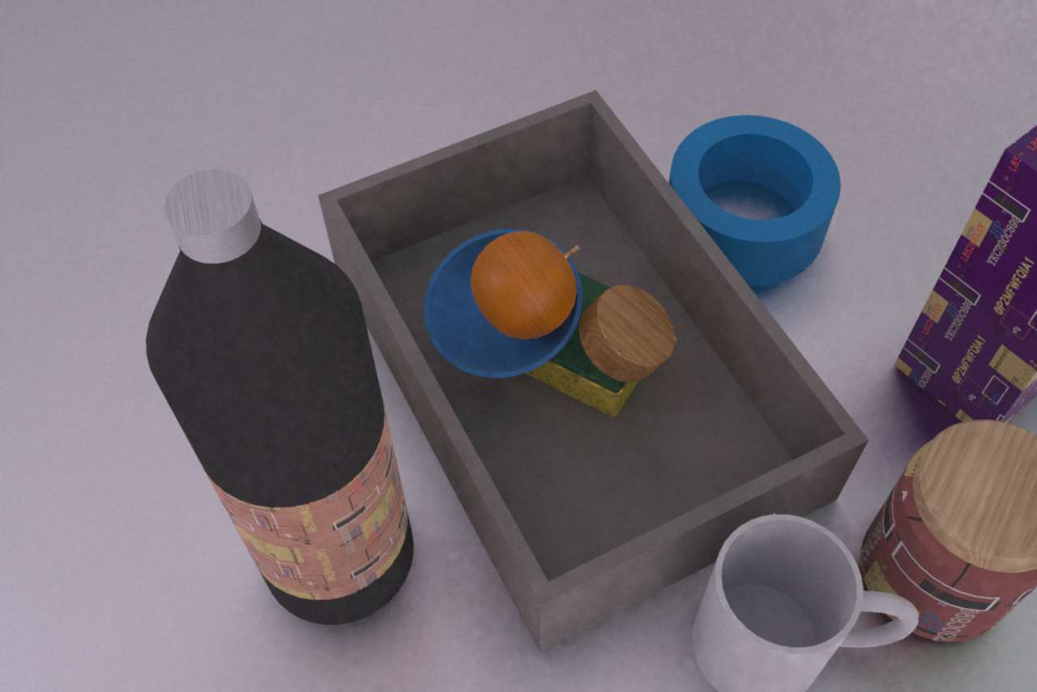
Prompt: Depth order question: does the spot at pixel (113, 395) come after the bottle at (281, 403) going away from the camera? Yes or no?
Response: Yes

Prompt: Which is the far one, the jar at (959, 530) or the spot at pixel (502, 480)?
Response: spot at pixel (502, 480)

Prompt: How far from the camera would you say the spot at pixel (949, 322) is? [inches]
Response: 25.5

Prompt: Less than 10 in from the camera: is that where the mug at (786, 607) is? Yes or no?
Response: No

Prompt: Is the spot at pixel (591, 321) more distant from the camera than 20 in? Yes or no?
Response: Yes

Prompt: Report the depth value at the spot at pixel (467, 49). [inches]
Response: 34.5

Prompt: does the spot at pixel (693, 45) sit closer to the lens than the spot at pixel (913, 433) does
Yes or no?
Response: No

